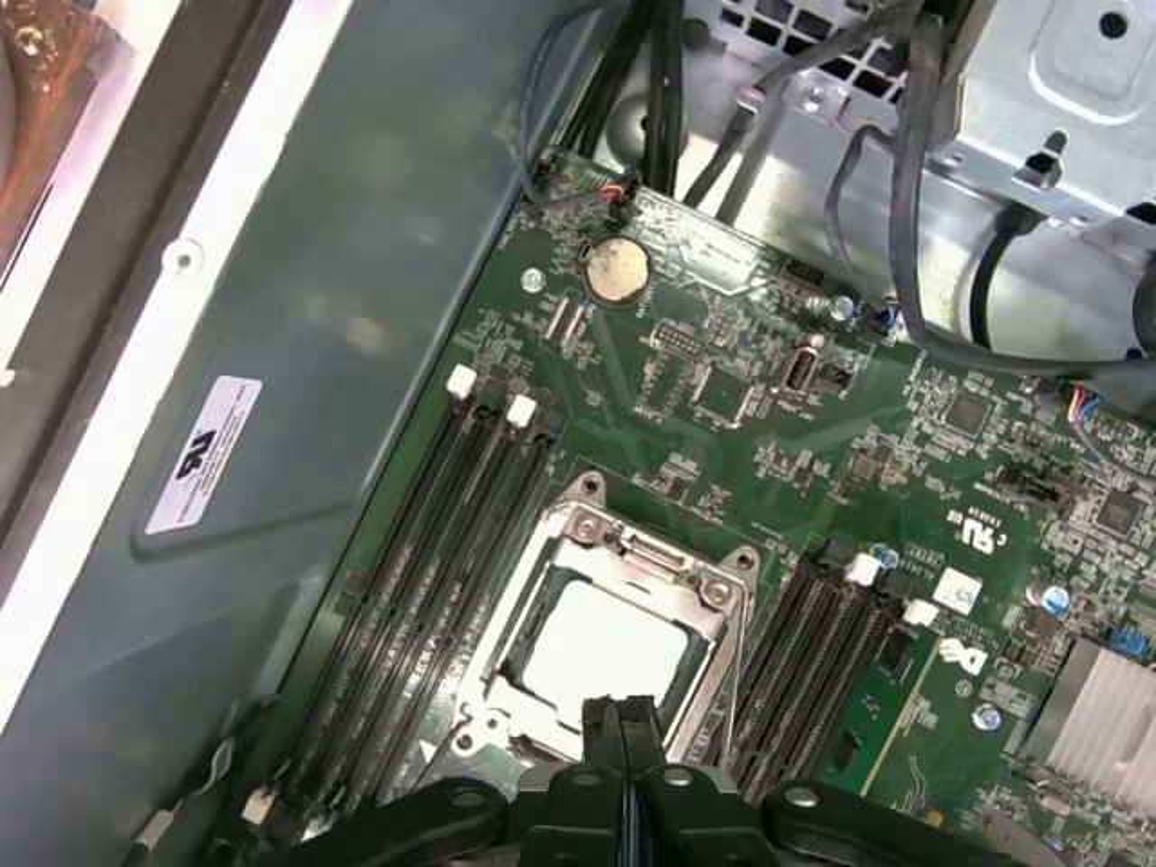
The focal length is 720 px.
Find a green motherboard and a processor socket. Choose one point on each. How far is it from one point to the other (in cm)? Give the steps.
Green motherboard: pixel (752, 407), depth ~ 23.3 cm
Processor socket: pixel (611, 613), depth ~ 22.6 cm
Gap across the image ~ 8.0 cm
Depth gap = 23.3 - 22.6 = 0.7 cm
Total distance = sqrt(gap across the image**2 + depth gap**2) = sqrt(8.0**2 + 0.7**2) = 8.0 cm
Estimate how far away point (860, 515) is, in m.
0.232
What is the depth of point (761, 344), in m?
0.233
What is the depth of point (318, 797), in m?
0.229
